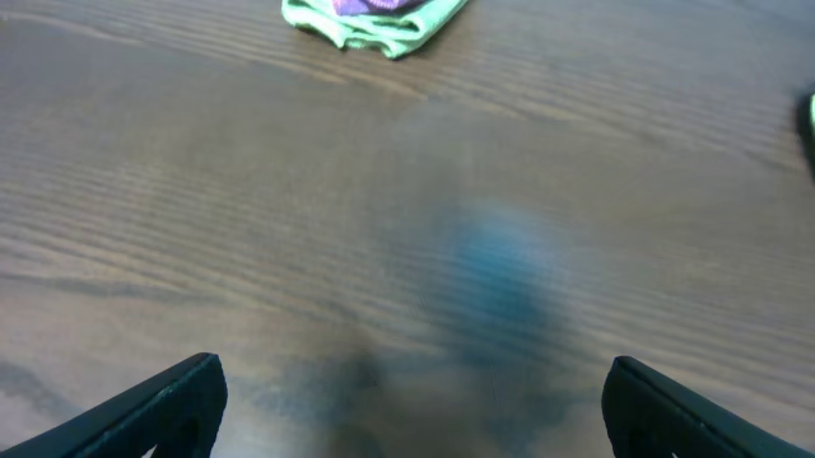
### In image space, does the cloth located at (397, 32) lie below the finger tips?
No

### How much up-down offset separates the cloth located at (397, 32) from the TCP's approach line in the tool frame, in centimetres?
Up by 6.9 cm

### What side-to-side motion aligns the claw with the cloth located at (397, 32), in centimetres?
Left by 1.0 cm

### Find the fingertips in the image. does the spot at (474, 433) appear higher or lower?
Lower

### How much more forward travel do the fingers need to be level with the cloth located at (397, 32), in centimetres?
26.7 cm

